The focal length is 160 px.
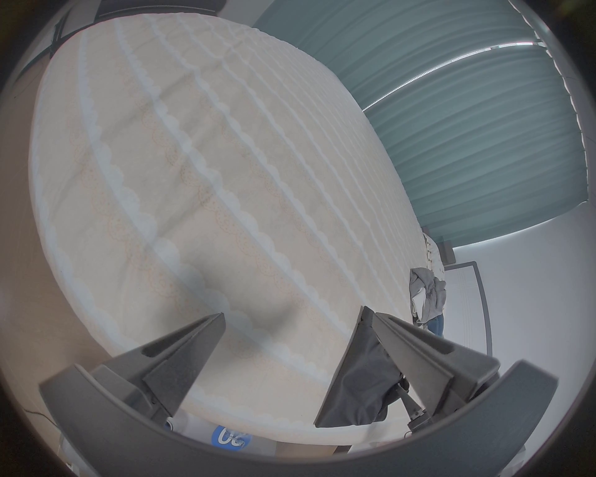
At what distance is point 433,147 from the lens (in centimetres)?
100.9

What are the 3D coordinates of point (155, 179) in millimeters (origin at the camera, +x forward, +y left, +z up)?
(108, 124, 52)

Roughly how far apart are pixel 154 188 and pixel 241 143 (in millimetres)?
117

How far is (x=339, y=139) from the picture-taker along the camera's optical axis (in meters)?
0.388

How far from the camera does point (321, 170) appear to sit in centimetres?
28.1

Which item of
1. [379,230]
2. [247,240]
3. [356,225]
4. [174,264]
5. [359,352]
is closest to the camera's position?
[174,264]

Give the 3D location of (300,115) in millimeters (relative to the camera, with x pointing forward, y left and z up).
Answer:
(288, -8, 257)

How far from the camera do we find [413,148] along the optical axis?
1.116 metres

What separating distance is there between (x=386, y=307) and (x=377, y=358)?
0.131m

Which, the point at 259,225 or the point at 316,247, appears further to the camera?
the point at 316,247

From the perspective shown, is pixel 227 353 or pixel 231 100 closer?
pixel 227 353

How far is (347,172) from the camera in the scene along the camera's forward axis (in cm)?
35.8

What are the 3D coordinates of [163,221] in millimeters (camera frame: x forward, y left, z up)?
(108, 109, 14)

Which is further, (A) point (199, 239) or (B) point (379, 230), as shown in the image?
(B) point (379, 230)

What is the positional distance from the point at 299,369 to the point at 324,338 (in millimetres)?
53

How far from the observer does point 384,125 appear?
3.717 feet

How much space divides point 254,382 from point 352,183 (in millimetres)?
397

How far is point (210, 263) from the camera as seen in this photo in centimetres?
12.9

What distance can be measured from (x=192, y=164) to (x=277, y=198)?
10.5 centimetres

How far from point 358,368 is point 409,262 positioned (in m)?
0.564

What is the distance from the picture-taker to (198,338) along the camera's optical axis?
0.207 feet

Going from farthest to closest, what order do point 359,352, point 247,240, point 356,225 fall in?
point 356,225
point 359,352
point 247,240

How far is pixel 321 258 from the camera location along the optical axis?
22.4cm
